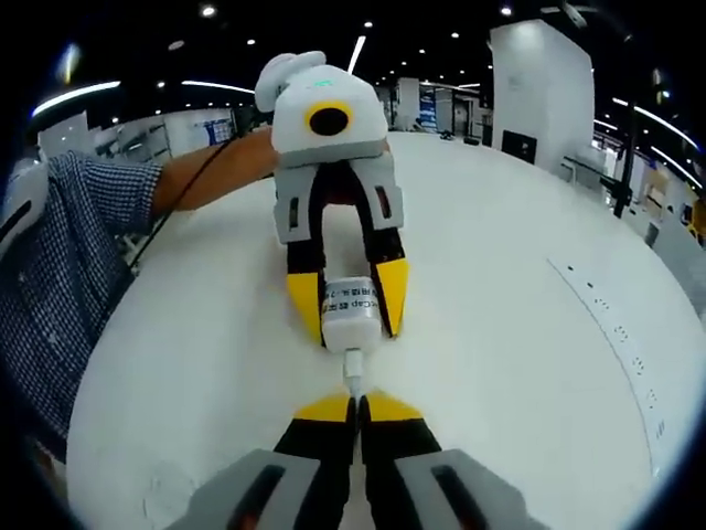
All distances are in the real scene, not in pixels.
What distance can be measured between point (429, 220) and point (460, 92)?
639.8 cm

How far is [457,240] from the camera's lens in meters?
0.25

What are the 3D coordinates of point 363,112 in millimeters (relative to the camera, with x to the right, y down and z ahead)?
(3, -89, 100)

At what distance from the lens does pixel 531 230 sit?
0.881 feet

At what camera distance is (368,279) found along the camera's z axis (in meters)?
0.15

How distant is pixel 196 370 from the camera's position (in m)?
0.14

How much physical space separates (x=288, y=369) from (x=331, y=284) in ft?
0.21

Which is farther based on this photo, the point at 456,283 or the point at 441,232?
the point at 441,232

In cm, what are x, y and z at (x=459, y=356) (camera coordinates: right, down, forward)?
(6.9, 5.1, 14.0)

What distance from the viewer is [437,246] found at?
23.9 centimetres

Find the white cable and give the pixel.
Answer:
(354, 373)

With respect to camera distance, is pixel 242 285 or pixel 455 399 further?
pixel 242 285

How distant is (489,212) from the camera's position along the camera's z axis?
0.31m

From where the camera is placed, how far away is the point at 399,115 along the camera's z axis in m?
5.03

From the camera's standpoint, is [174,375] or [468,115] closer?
[174,375]

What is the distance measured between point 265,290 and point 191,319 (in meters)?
0.08

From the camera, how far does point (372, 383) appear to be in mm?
131

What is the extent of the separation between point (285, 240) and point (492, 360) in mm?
165
